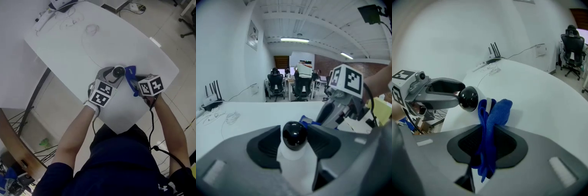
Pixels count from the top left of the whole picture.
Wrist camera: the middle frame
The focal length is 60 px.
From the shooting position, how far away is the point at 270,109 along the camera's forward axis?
1.128 ft

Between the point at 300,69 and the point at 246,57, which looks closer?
the point at 246,57

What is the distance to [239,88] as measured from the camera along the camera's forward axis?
714mm

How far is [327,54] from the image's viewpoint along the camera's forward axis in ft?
9.549

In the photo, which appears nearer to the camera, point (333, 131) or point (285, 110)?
point (333, 131)

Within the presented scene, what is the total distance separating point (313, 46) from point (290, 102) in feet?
12.316

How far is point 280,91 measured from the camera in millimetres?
1952

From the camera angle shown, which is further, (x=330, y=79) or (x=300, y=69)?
(x=330, y=79)

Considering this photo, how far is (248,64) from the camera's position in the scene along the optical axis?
78.4cm

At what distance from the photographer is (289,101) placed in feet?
6.605

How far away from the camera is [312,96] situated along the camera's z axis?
242.2 cm

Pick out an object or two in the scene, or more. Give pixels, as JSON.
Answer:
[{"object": "router", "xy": [212, 100]}]

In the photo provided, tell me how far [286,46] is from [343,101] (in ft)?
12.146

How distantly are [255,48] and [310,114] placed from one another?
1645 mm

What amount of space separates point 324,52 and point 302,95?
11.299ft

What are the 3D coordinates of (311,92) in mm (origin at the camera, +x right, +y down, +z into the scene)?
(694, -205, 2240)

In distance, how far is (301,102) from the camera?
1.437 feet

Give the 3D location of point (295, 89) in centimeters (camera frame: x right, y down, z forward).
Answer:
(3.9, -24.0, 158.3)
